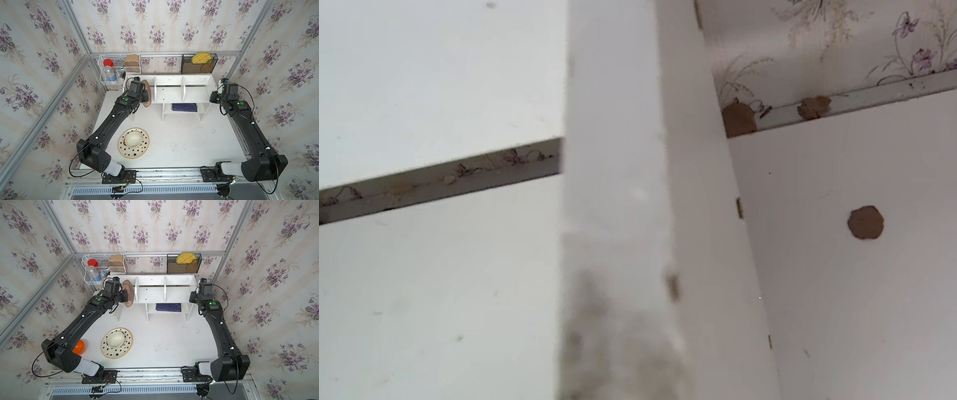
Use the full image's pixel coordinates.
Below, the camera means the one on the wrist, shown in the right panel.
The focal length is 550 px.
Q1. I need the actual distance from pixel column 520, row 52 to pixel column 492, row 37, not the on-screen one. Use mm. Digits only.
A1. 7

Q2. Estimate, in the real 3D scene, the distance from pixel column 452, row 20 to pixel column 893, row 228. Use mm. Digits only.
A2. 380

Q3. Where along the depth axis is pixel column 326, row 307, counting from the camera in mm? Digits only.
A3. 210

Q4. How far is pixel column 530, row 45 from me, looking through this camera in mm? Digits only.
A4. 152

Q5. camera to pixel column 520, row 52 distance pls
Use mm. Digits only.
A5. 154

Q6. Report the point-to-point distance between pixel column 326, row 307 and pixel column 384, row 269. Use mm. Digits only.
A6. 21

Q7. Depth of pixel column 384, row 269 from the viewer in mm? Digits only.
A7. 212

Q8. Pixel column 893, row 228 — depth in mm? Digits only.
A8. 424

